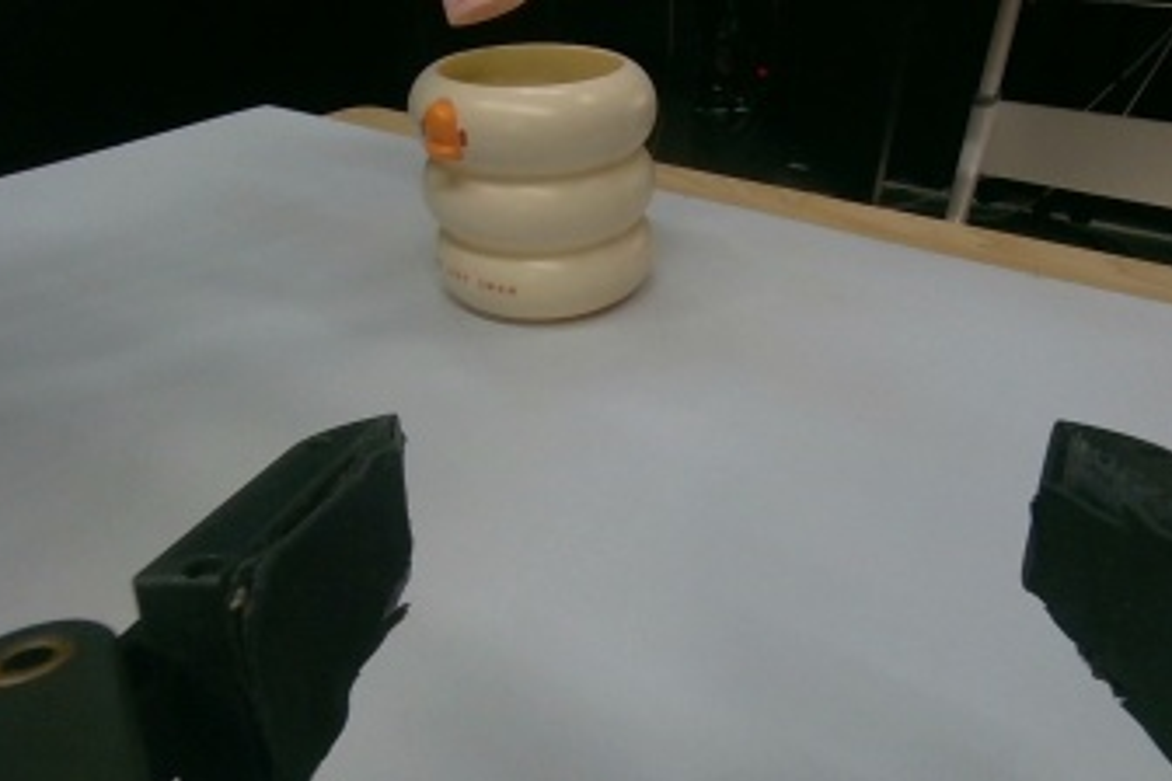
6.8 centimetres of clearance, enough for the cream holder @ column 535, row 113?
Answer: nope
